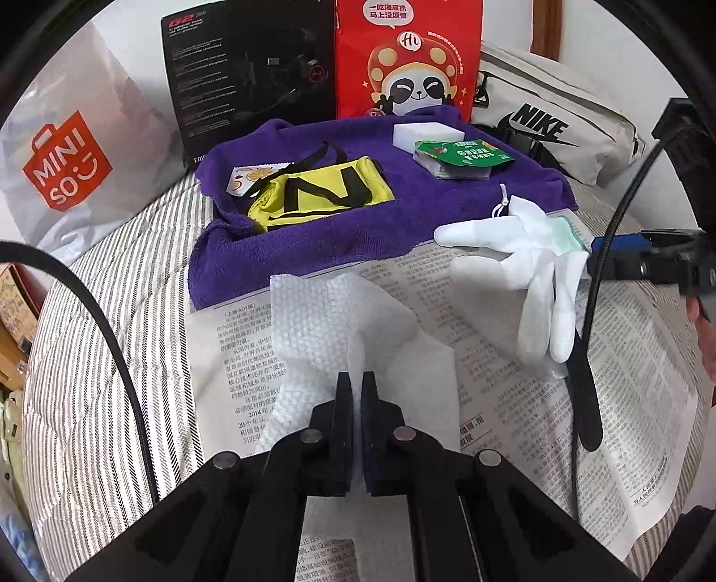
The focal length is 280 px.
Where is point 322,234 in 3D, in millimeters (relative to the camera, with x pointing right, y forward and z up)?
(-17, 145, 41)

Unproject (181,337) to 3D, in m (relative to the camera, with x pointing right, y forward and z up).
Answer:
(-0.104, 0.143, -0.017)

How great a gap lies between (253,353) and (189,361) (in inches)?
1.57

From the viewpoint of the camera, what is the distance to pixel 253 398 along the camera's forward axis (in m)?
0.118

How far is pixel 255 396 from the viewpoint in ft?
0.389

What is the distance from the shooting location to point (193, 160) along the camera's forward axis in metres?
0.273

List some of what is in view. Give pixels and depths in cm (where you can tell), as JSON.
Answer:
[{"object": "white dimpled cloth", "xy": [313, 323], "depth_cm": 13.8}, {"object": "red panda bag", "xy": [407, 58]}, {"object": "striped bedcover", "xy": [112, 358]}, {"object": "Miniso bag", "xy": [67, 161]}, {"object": "white glove", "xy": [532, 264], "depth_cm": 13.8}, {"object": "Nike bag", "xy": [559, 120]}]

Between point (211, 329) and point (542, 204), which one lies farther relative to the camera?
point (542, 204)

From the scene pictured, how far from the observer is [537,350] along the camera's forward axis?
116 mm

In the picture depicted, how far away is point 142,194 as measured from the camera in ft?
0.751

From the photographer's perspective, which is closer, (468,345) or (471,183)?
(468,345)

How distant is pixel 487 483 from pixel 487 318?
11.0 centimetres

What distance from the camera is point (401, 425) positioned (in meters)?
0.082

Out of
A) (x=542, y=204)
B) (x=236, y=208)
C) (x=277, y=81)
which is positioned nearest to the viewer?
(x=236, y=208)

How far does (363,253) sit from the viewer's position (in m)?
0.165

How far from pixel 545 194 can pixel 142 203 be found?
439 mm

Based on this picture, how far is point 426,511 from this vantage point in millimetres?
47

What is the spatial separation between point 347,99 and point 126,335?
1.193 feet
